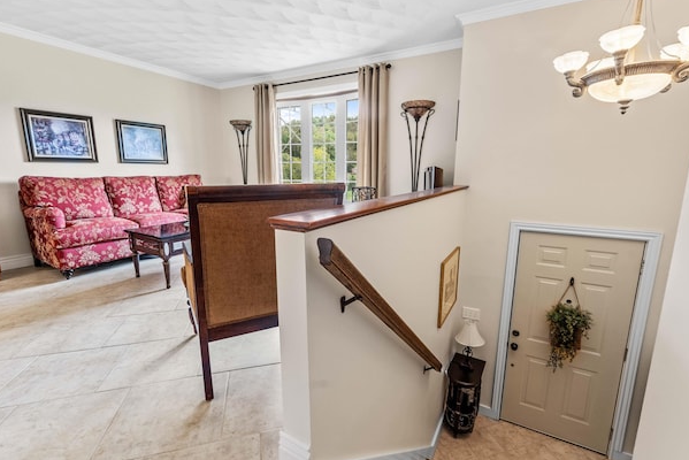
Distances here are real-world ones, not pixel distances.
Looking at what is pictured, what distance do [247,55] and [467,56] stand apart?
284 cm

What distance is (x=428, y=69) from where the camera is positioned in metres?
3.82

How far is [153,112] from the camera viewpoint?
4952mm

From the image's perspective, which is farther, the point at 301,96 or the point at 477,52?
the point at 301,96

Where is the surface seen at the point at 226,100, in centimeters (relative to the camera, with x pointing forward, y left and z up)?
(567, 217, 236)

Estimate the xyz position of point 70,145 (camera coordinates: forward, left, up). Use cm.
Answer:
(418, 369, 114)

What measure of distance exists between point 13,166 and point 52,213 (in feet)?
3.08

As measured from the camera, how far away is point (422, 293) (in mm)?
2152

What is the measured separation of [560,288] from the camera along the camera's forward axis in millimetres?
2907

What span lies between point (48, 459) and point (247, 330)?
0.99 metres

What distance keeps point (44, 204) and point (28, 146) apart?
2.54 feet

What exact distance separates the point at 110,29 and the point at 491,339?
5.44m

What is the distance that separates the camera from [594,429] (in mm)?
2945

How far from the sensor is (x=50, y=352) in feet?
7.29

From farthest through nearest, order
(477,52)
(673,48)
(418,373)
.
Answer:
(477,52) → (418,373) → (673,48)

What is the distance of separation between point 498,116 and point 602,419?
296cm

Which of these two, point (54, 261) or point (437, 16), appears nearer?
point (437, 16)

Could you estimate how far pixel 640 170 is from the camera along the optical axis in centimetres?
248

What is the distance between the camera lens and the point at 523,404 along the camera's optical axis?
10.5 ft

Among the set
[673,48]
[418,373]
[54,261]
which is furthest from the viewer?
[54,261]

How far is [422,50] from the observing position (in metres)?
3.78

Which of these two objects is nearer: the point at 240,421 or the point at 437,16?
the point at 240,421

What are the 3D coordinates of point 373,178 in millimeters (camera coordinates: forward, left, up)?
(4204, -387, 690)
